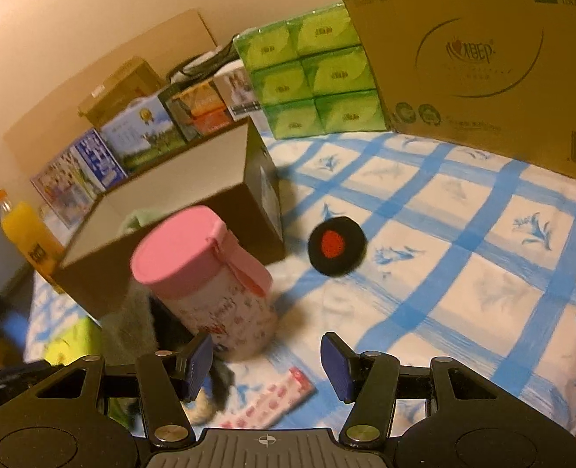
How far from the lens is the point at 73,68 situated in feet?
4.46

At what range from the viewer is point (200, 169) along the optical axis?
57.6cm

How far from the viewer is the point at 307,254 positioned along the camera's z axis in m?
0.40

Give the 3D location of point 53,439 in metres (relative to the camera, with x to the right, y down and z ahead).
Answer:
(-0.045, 0.039, 0.041)

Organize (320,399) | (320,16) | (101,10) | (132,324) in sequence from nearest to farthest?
1. (320,399)
2. (132,324)
3. (320,16)
4. (101,10)

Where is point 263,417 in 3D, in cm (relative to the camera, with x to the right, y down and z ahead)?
(-1.9, 15.7, 24.8)

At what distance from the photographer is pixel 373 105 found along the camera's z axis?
54.0 cm

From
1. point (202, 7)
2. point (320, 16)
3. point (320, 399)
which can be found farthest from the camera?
point (202, 7)

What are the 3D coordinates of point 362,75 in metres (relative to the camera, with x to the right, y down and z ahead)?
(0.132, -0.277, 0.513)

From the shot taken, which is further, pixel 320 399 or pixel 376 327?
pixel 376 327

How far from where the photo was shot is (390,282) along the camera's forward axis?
0.32 m

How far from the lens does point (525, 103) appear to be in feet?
0.98

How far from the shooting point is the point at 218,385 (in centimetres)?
29.6

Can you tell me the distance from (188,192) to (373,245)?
1.264ft

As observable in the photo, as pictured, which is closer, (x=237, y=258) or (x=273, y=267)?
(x=237, y=258)

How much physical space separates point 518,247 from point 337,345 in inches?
10.89

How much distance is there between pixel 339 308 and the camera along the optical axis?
1.039 ft

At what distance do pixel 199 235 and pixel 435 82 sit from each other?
39.0 cm

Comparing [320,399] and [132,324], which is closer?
[320,399]

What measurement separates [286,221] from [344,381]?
375mm

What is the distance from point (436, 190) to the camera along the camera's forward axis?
387 mm

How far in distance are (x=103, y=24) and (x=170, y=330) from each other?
1921mm

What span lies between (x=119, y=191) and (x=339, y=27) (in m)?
0.51
